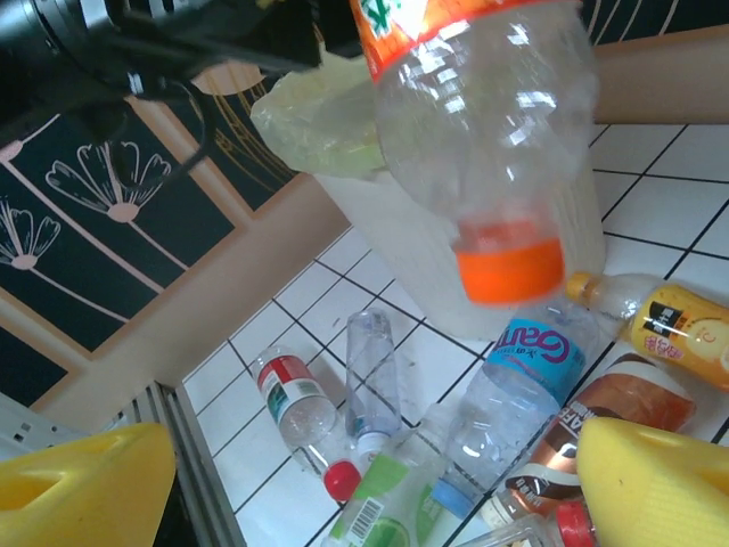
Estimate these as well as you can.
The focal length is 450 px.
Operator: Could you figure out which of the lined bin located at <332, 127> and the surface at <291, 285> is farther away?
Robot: The surface at <291, 285>
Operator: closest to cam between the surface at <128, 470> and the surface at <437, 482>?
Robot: The surface at <128, 470>
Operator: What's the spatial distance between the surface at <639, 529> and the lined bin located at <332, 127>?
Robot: 28 centimeters
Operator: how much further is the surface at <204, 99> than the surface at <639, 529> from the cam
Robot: 63 centimeters
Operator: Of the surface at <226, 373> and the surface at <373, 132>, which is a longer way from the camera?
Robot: The surface at <226, 373>
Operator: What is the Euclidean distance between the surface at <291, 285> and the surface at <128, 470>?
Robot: 70 centimeters
